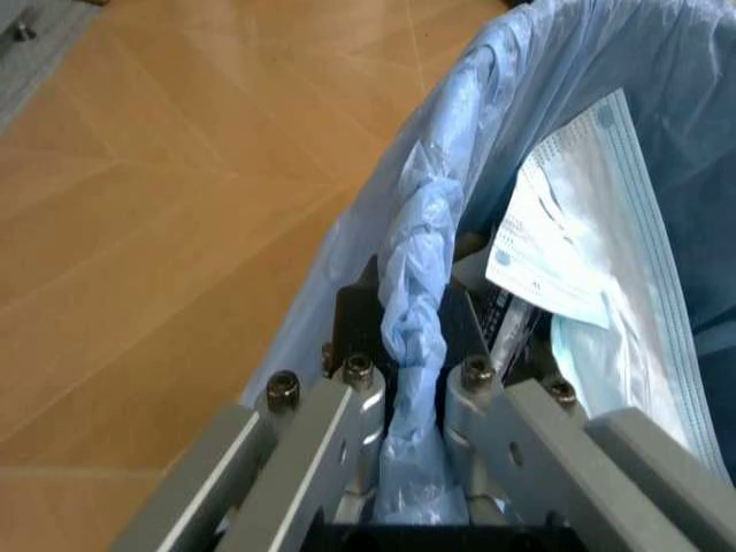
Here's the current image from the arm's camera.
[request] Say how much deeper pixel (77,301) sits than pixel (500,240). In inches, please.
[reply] 13.4 in.
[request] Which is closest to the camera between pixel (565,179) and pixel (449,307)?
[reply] Pixel (449,307).
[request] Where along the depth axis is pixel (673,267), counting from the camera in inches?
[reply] 6.9 in.
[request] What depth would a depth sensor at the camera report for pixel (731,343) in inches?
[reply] 6.9 in.
